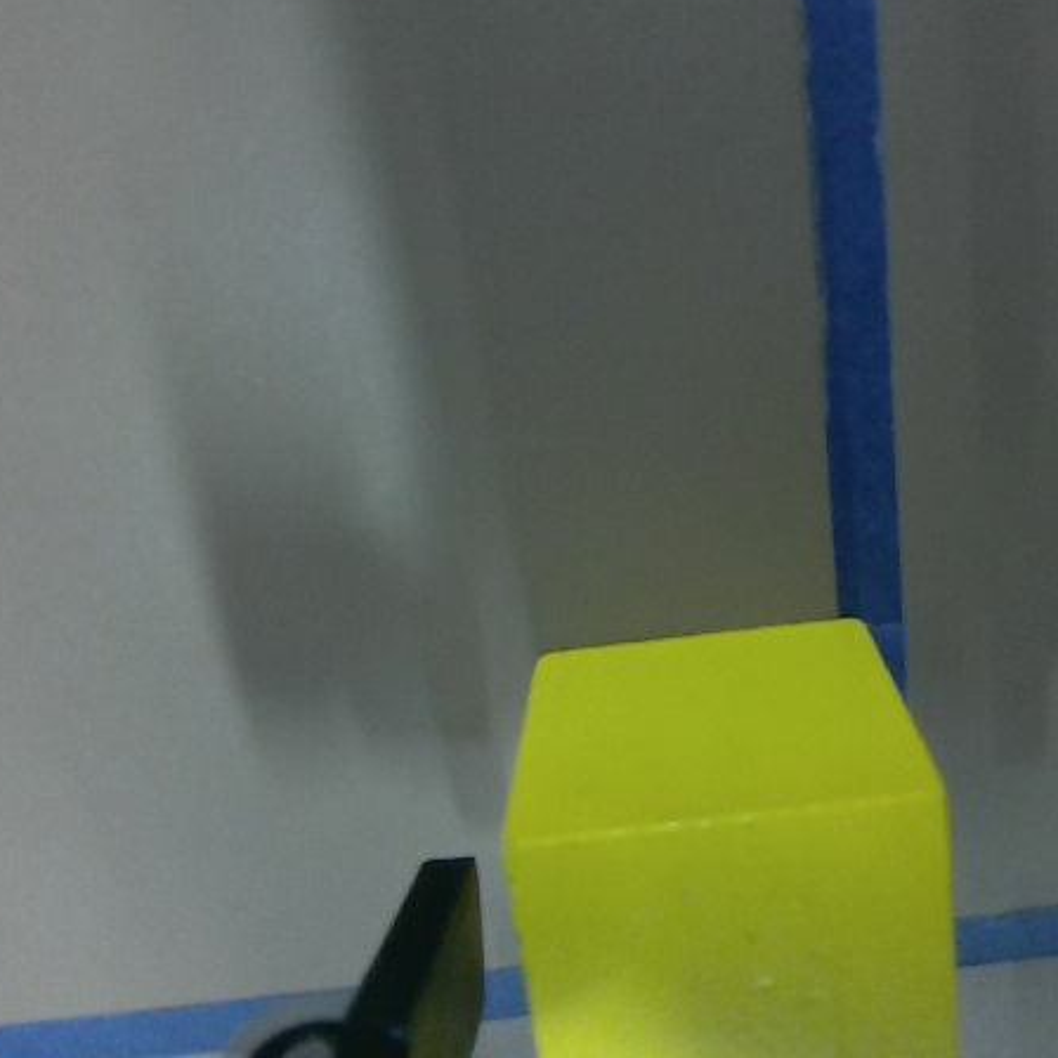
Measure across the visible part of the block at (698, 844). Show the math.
Real span ≈ 4.9 cm
Endpoints: (505, 851), (945, 837)
Span in the image = √((945 - 505)² + (851 - 837)²) = 440 px
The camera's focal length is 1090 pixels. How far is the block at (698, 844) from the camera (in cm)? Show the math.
Distance from the camera = focal length · real span / span in the image = 1090 · 4.9 / 440 = 12.1 cm
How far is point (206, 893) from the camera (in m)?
0.176
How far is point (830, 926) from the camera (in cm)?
12.4
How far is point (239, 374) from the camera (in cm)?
15.3
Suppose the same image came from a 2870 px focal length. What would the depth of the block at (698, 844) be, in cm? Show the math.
Distance from the camera = focal length · real span / span in the image = 2870 · 4.9 / 440 = 32.0 cm
